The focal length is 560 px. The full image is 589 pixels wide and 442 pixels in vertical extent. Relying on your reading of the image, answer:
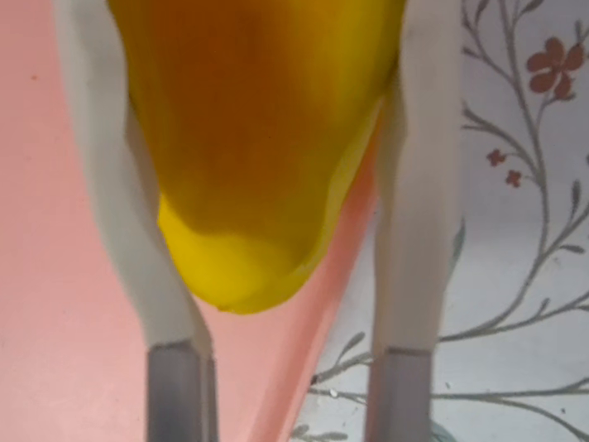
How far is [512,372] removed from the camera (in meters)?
0.15

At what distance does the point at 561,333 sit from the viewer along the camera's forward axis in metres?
0.15

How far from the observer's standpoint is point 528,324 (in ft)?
0.49

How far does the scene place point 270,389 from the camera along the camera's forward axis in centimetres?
15.3

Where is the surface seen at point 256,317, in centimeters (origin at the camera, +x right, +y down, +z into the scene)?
(-1.0, 2.5, 14.9)

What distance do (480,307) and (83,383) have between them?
0.372ft

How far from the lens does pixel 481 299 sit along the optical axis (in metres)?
0.15

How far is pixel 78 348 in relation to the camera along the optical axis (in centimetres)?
15.5

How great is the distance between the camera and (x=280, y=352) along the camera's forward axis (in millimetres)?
151

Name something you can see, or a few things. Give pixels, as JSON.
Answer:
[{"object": "orange-yellow oval fake bread", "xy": [250, 31]}]

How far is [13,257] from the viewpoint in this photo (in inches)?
5.94

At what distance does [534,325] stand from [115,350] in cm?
11.5

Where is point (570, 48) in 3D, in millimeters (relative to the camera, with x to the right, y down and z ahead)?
(65, -38, 136)

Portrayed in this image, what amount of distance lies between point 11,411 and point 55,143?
0.253ft
